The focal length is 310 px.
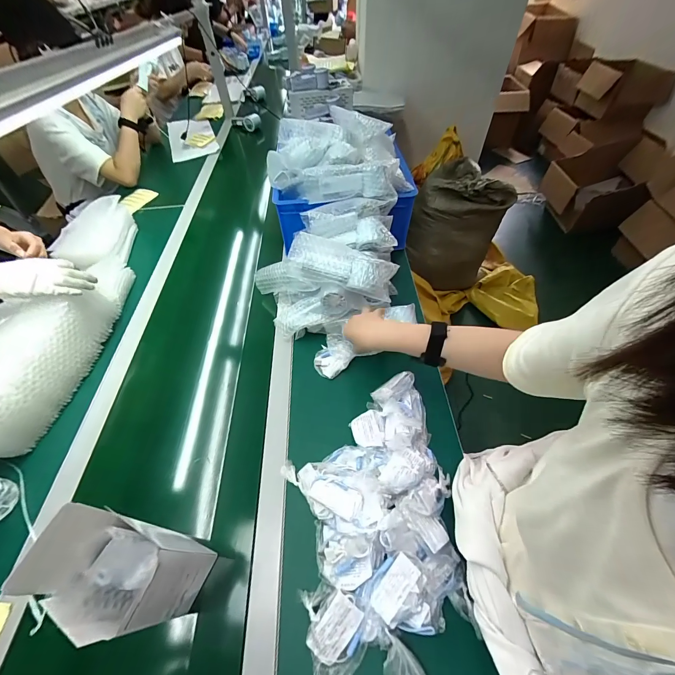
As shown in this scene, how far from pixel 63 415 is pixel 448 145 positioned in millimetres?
1820

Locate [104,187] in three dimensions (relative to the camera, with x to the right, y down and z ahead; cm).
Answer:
(-90.4, -58.1, 121.0)

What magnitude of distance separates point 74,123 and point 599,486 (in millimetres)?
1585

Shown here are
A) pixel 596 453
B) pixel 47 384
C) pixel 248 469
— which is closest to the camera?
pixel 596 453

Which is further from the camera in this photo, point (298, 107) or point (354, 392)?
point (298, 107)

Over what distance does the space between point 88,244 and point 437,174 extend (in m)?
1.426

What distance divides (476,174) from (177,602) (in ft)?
5.595

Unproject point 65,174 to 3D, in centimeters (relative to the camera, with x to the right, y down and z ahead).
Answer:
(-100.0, -59.9, 114.4)

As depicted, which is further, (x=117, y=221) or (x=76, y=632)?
(x=117, y=221)

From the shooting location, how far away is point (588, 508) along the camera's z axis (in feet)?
0.674

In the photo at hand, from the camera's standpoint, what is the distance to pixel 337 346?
0.646m

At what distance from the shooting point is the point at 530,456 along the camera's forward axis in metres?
0.399

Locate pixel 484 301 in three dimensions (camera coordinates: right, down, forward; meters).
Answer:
(0.798, -0.195, 1.686)

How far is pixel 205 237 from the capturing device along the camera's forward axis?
167.3cm

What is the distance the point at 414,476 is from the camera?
0.453m

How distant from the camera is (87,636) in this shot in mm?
275

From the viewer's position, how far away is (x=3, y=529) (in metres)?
0.479

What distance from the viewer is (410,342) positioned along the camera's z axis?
0.470 metres

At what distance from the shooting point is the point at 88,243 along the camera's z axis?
2.791 ft

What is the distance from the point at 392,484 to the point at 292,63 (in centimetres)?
180.9

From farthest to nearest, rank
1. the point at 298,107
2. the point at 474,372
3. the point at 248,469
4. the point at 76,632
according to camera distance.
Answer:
the point at 298,107
the point at 248,469
the point at 474,372
the point at 76,632

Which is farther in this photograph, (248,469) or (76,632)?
(248,469)

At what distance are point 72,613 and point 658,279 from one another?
524mm
